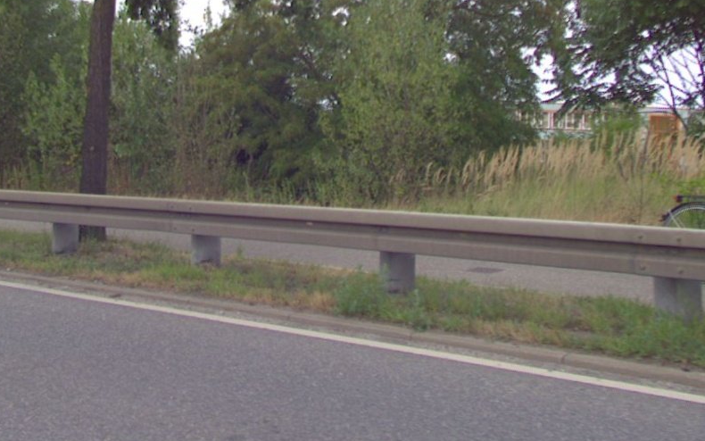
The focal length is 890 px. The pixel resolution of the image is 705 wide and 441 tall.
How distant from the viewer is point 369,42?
1694 cm

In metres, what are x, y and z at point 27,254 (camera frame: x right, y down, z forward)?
(-4.20, 0.45, 11.17)

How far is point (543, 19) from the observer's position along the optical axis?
71.5 feet

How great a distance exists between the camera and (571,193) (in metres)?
12.6

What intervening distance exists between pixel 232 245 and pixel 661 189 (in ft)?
21.1

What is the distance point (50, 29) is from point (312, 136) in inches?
270

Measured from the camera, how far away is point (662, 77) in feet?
52.9

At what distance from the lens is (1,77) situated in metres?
20.9

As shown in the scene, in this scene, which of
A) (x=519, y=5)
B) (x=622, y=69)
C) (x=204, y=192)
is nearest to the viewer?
(x=622, y=69)

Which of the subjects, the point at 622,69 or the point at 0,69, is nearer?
the point at 622,69

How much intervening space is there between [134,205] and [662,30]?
10.2m

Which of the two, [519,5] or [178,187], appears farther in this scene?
[519,5]

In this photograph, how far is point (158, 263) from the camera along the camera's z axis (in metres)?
9.89

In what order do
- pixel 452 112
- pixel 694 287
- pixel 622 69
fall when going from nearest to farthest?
pixel 694 287
pixel 622 69
pixel 452 112

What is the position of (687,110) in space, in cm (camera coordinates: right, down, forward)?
(557, -184, 1574)

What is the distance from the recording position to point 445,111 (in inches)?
662

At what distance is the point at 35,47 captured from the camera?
19.8m

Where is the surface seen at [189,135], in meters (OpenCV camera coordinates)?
(-3.28, -1.65, 17.60)

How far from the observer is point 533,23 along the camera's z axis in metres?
25.7

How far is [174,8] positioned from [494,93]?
12.7 meters

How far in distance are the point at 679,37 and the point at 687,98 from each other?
1393mm

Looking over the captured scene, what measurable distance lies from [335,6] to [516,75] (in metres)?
5.99

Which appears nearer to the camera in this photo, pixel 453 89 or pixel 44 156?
pixel 453 89
